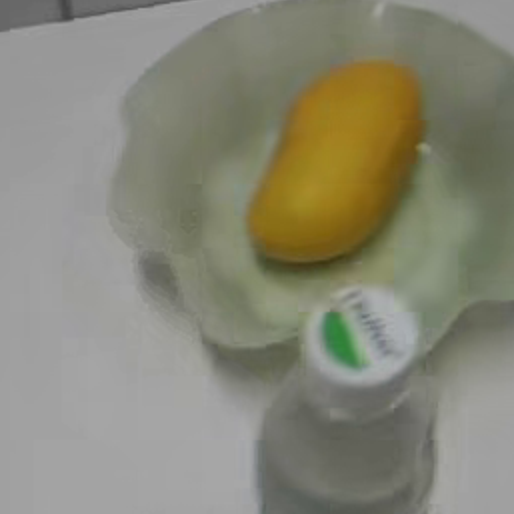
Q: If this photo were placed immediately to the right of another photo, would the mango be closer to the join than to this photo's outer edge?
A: no
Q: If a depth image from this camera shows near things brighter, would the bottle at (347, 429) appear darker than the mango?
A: no
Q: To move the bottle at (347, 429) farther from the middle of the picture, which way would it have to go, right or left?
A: right
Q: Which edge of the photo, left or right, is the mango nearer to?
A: right
